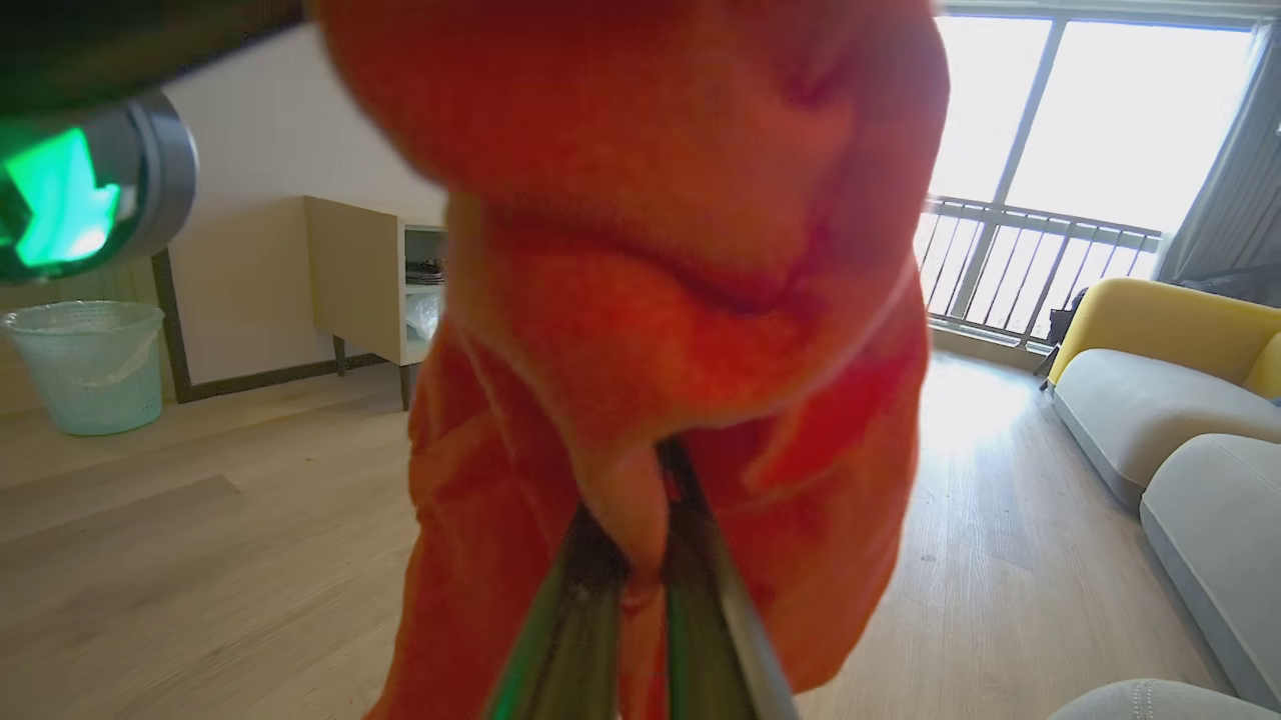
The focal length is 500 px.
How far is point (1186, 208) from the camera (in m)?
2.39
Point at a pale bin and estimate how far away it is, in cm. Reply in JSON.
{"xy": [85, 365], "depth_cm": 95.3}
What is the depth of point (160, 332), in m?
1.10
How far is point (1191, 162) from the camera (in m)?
2.39
